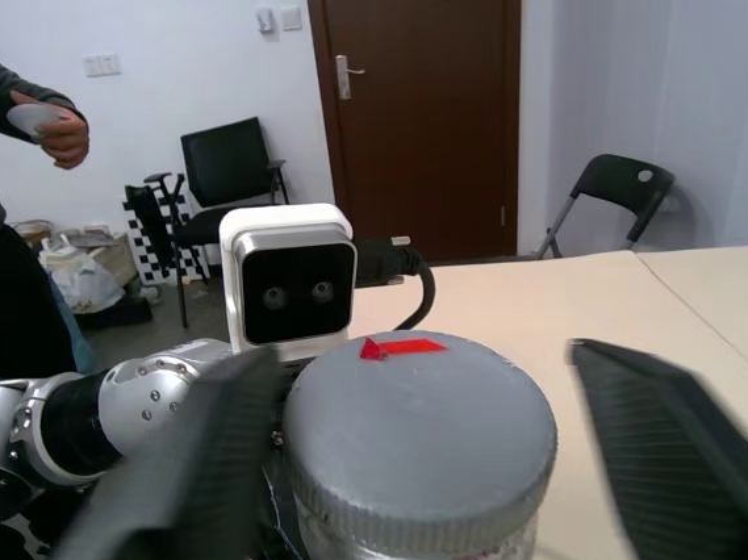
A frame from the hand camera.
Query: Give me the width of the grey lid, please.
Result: The physical width of the grey lid comes out to 1.7 in.
